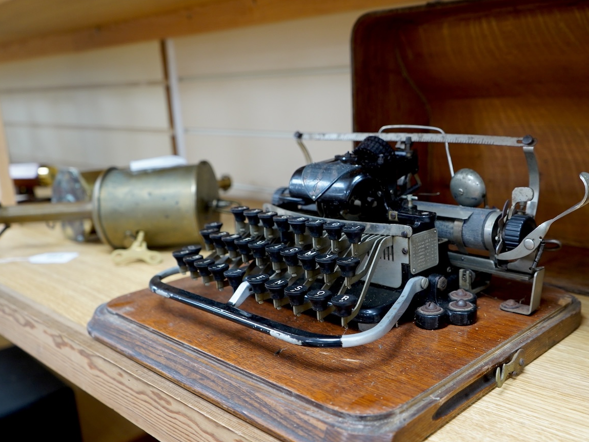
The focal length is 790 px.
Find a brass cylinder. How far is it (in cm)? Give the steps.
Pixel: (155, 204)
Edges: (93, 212), (218, 196)
Span in pixels = √((218 − 93)² + (212 − 196)²) = 126 px
Actual span ≈ 12.0 cm
Depth = focal length × actual span ÷ span in pixels = 790 × 12.0 ÷ 126 = 75.2 cm
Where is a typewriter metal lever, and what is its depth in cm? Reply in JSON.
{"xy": [545, 225], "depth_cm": 52.1}
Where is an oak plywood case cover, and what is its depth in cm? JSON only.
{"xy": [553, 99], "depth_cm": 71.0}
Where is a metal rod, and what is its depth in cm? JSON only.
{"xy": [42, 212], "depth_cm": 79.4}
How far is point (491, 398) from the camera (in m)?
0.485
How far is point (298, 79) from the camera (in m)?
0.944
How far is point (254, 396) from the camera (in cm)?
47.4
